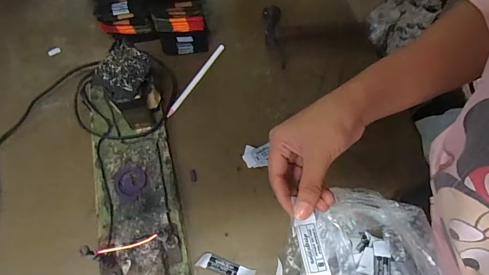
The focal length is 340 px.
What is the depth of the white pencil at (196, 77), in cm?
56.5
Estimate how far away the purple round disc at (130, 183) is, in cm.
47.6
